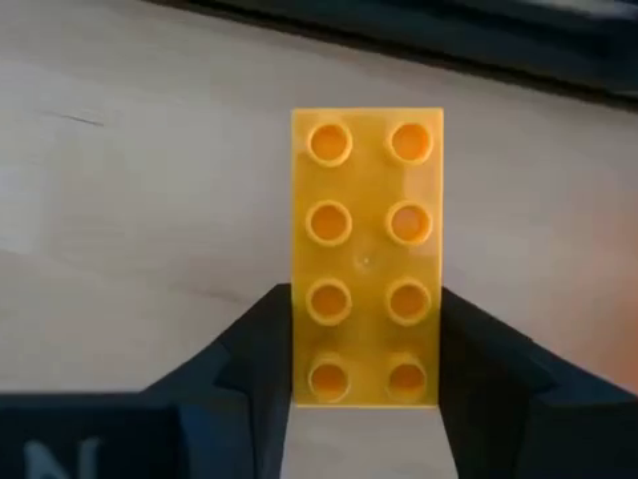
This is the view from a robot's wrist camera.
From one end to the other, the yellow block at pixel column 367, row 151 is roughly 6.3 centimeters.
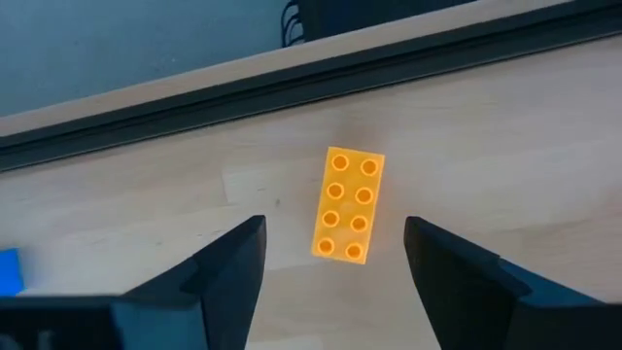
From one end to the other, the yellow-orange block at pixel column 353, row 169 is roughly 6.4 centimeters.
